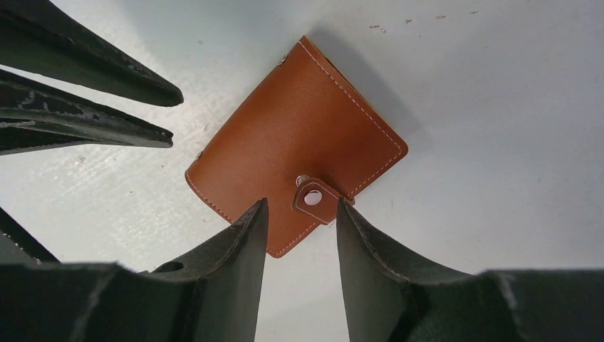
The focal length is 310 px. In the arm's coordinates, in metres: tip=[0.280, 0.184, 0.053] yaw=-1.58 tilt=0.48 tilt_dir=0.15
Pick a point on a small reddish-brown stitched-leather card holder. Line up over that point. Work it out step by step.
Small reddish-brown stitched-leather card holder: pixel (305, 145)
Spot straight below the gripper: (302, 197)
Error right in the picture ≈ 0.000 m
Error up in the picture ≈ 0.024 m
Picture right, in the arm's axes = (cos(yaw), sin(yaw)) = (cos(-1.58), sin(-1.58)) = (-0.009, -1.000)
Picture up, in the arm's axes = (-sin(yaw), cos(yaw)) = (1.000, -0.009)
Move = error right × picture right + error up × picture up = 0.000 × (-0.009, -1.000) + 0.024 × (1.000, -0.009) = (0.024, 0.000) m
Target = tip + move = (0.280, 0.184) + (0.024, 0.000) = (0.304, 0.184) m
Length of the move = √(0.024² + 0.000²) = 0.024 m
Lined up already (within 0.02 m)? 0.024 ≥ 0.02, so no
